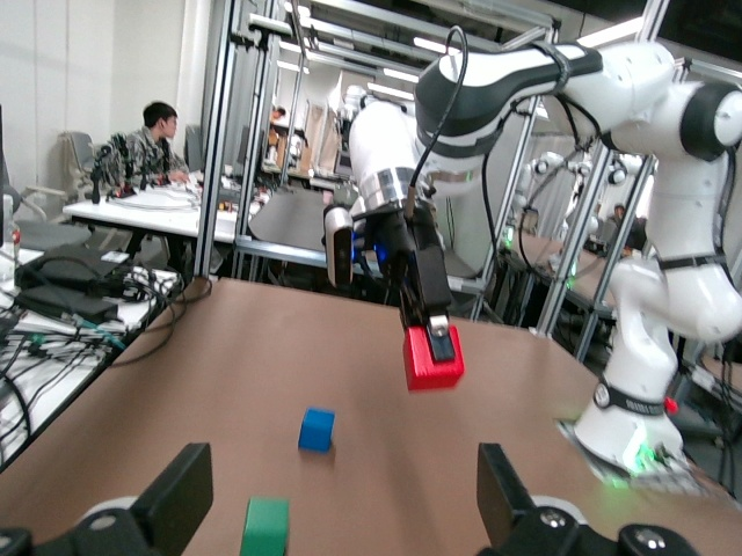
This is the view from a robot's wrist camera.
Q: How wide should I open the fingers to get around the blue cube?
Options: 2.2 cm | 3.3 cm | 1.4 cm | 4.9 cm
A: 4.9 cm
